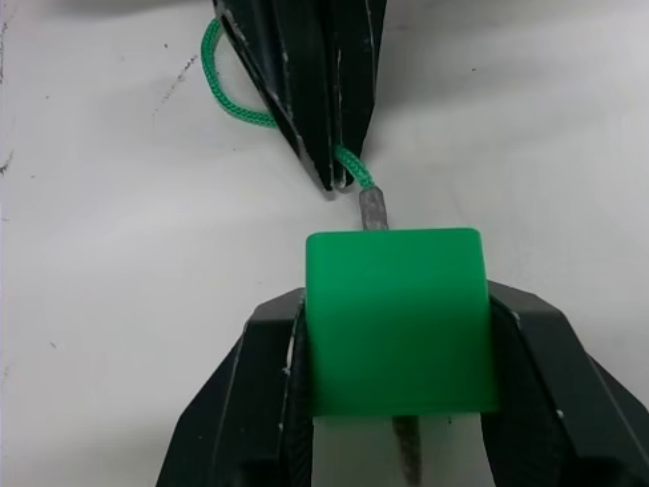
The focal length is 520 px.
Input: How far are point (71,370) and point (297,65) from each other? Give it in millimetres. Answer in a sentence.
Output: My estimate is 74 millimetres.
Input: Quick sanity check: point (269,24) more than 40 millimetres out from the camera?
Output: yep
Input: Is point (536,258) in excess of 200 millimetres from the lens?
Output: nope
